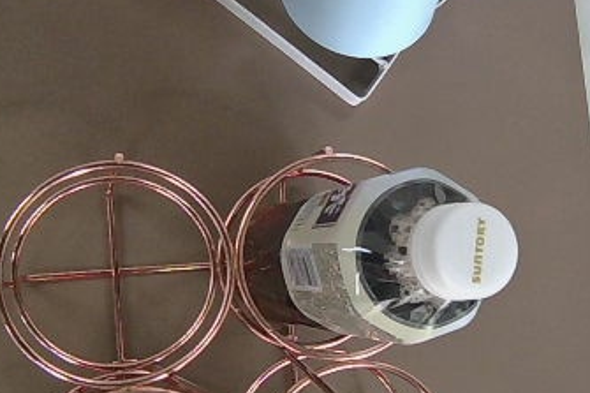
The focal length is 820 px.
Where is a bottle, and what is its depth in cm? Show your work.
Pixel: (393, 256)
Opposite edges: (358, 181), (405, 342)
Size in the image = √((405 - 358)² + (342 - 181)²) = 168 px
True size ≈ 5.8 cm
Depth = focal length · true size / size in the image = 820 · 5.8 / 168 = 28.3 cm
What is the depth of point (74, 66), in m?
0.415
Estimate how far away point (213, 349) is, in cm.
43.2
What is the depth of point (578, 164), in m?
0.509
